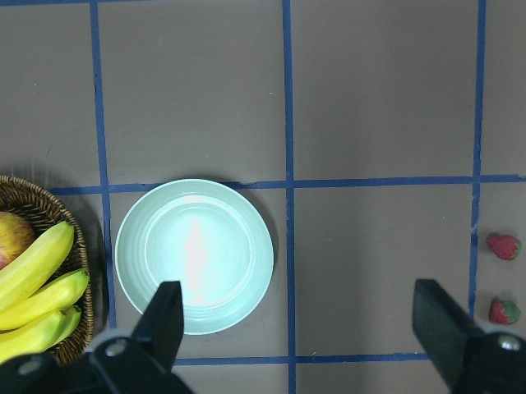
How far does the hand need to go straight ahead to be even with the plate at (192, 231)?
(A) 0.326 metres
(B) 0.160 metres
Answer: A
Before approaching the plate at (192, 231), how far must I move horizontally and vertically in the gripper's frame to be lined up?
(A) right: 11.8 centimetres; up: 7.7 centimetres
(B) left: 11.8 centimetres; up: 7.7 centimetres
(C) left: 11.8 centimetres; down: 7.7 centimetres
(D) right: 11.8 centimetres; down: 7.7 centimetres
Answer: C
